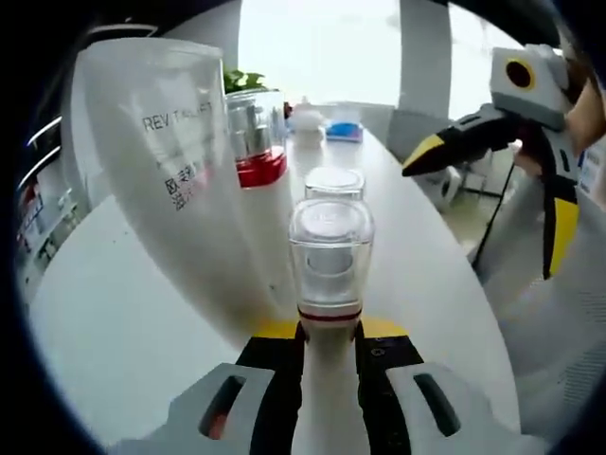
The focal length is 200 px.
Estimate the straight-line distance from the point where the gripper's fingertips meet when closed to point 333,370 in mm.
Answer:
54

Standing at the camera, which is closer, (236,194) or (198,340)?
(236,194)

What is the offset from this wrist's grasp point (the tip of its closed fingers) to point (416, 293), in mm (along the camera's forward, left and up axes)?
(57, -97, -10)

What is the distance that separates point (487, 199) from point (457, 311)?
2838 millimetres

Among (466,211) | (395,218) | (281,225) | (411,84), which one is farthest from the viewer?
(466,211)

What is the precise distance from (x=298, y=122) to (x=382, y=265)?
56.5cm

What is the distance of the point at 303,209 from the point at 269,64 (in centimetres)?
233.5

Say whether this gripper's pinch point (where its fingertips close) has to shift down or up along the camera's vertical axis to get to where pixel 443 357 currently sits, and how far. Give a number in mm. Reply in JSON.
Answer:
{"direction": "down", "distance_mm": 55}

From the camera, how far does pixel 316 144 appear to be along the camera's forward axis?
2.111ft

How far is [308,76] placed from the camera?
1.59 m

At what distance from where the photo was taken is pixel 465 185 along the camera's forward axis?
2.04m

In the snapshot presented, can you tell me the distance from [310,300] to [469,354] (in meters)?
0.17

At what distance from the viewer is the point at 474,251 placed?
0.22 meters

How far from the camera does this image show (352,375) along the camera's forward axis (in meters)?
0.12

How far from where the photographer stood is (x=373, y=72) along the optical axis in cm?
150.7

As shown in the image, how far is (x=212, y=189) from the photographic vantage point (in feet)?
0.19

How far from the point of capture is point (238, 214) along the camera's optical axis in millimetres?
76

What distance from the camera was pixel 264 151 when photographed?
0.10m

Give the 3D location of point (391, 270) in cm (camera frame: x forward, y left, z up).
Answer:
(20.8, -7.5, -4.1)

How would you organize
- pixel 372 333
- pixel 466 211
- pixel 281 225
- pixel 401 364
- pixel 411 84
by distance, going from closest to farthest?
pixel 401 364 < pixel 372 333 < pixel 281 225 < pixel 411 84 < pixel 466 211

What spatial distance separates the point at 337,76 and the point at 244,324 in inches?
87.43

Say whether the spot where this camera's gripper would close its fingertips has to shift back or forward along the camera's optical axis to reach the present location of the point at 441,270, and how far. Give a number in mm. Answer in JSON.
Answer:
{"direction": "forward", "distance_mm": 78}

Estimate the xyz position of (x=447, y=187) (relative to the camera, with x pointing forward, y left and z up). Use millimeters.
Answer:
(1113, -819, 302)

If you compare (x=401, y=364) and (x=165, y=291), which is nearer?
(x=401, y=364)

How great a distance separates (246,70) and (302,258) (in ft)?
7.94

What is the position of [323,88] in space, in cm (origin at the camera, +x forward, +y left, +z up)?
(166.8, -0.6, 147.6)

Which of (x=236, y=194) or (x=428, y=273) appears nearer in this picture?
(x=236, y=194)
